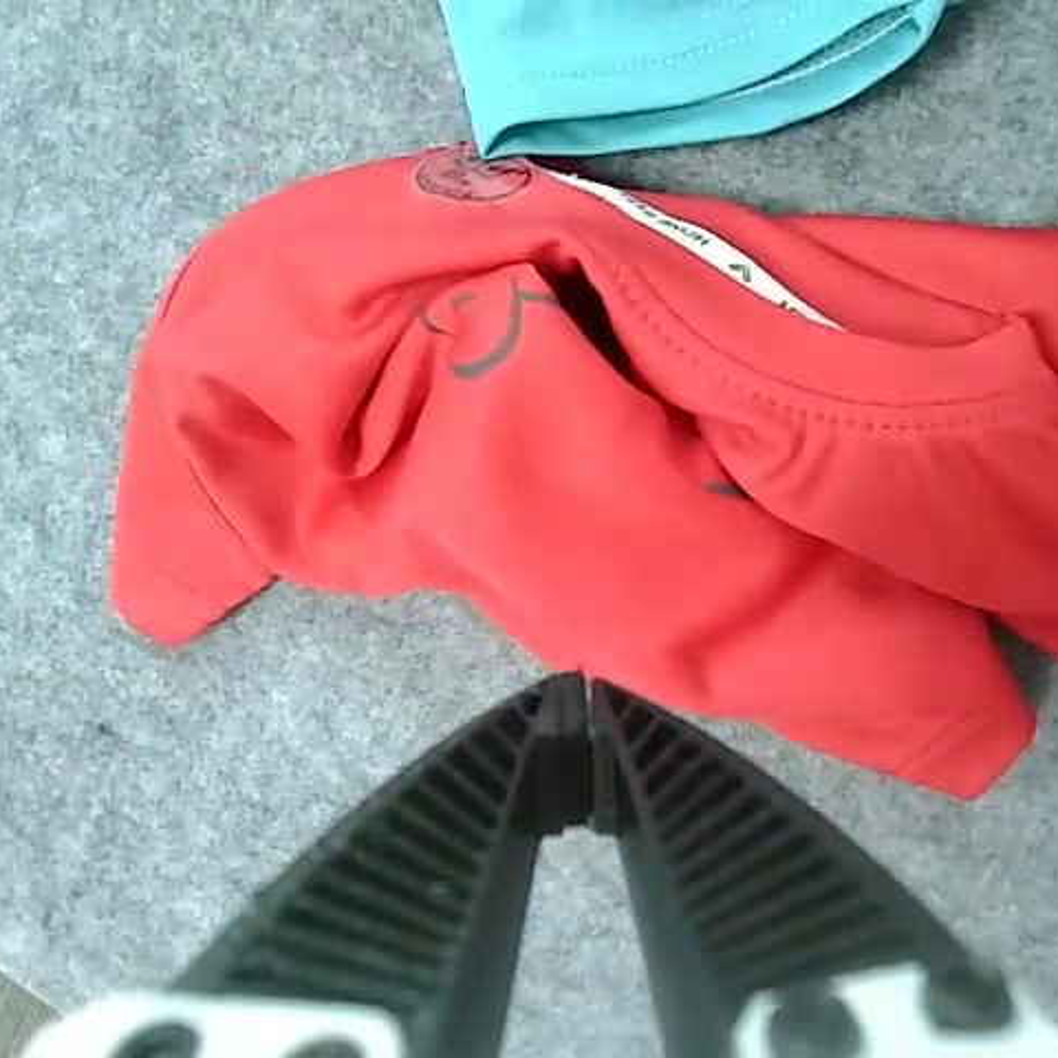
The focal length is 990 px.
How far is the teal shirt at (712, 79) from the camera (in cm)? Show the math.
True span ≈ 8.9 cm
Endpoints: (461, 79), (880, 79)
Apparent span = 880 - 461 = 419 px
Distance from the camera = focal length * true span / apparent span = 990 * 8.9 / 419 = 21.0 cm
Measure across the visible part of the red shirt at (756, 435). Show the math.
True span ≈ 10.7 cm
Endpoints: (719, 714), (786, 216)
Apparent span = sqrt((786 - 719)^2 + (714 - 216)^2) = 502 px
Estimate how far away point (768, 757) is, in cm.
23.5
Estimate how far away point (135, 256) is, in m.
0.257
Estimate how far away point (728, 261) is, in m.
0.197
